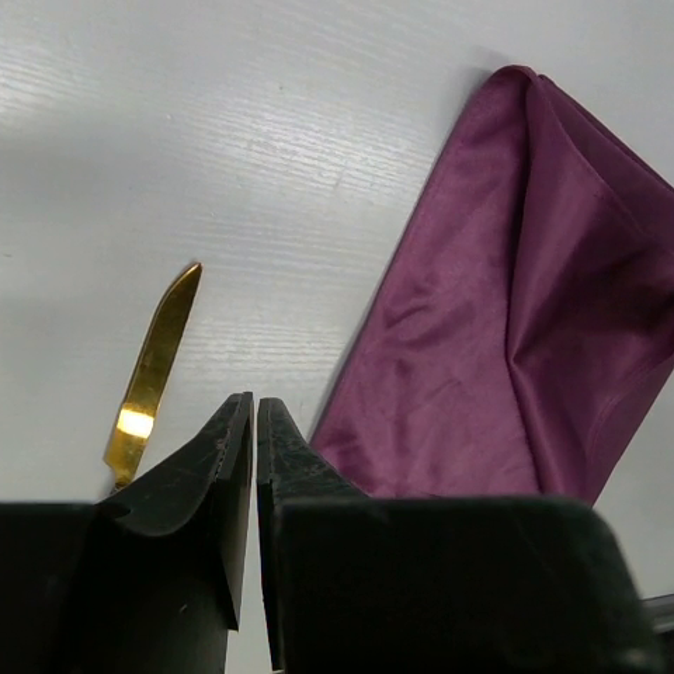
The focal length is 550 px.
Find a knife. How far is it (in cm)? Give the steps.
Location: (134, 427)
Opposite edges: (114, 480), (190, 267)
Span in pixels = √((190 - 114)² + (480 - 267)²) = 226 px
True span ≈ 10.9 cm
Distance = focal length · true span / span in pixels = 550 · 10.9 / 226 = 26.5 cm
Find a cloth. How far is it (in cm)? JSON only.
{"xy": [520, 344], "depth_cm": 33.3}
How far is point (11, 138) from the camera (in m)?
0.204
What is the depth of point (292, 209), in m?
0.254
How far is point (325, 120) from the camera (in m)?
0.245
